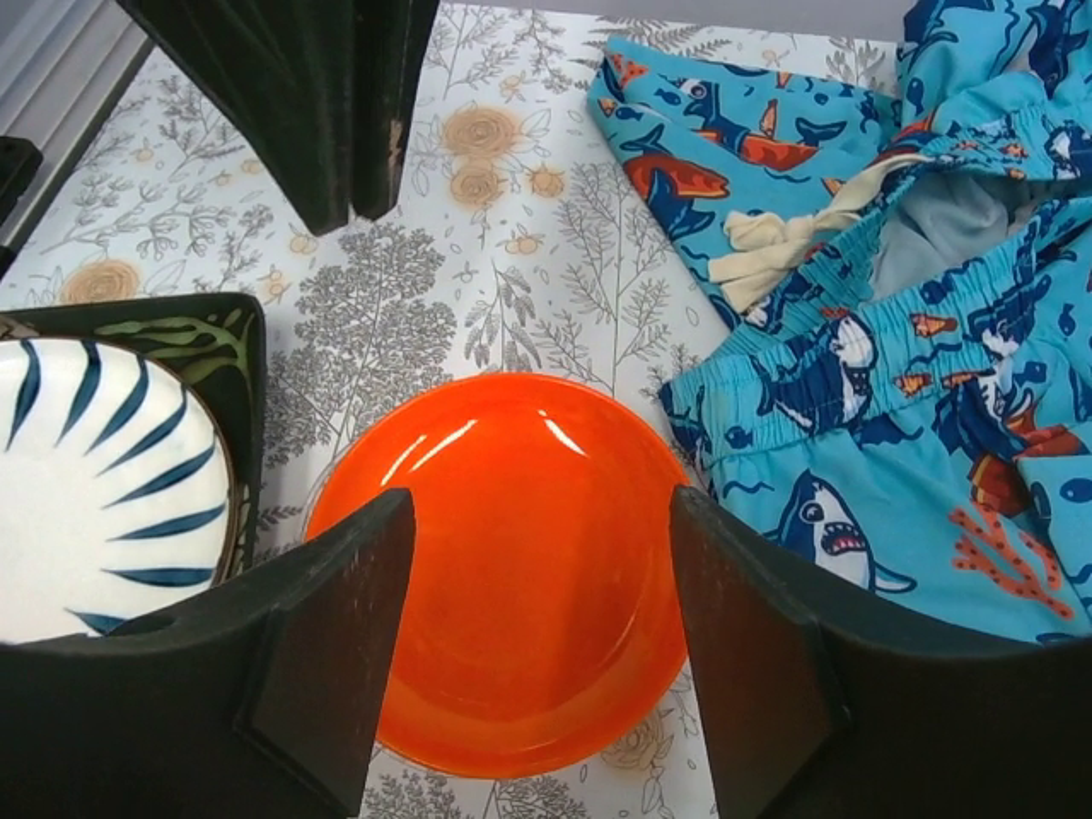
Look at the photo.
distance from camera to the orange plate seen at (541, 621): 9.8 inches
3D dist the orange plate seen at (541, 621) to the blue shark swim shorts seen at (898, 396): 6.2 inches
